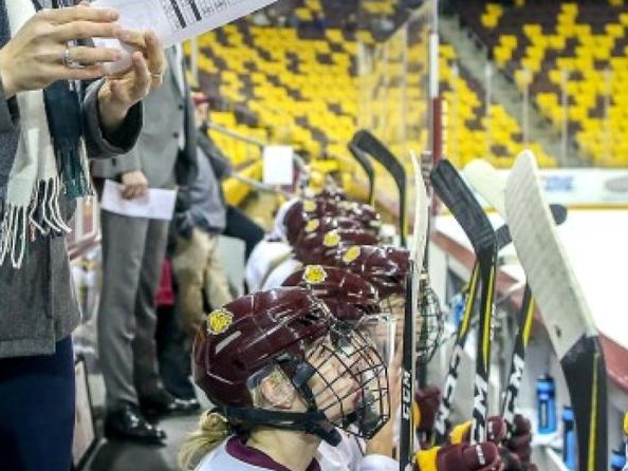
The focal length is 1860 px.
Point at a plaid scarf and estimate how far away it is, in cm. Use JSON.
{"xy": [7, 2], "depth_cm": 229.3}
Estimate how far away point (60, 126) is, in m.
2.361
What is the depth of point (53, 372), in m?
2.372
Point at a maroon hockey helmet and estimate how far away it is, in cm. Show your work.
Position in the image: (300, 359)
Edge pixels: (199, 333), (386, 398)
Span in the image = √((386 - 199)² + (398 - 333)²) = 198 px
Actual span ≈ 30.0 cm
Distance from the camera = focal length · actual span / span in the image = 1860 · 30.0 / 198 = 281.8 cm
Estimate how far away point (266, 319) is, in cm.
284.2
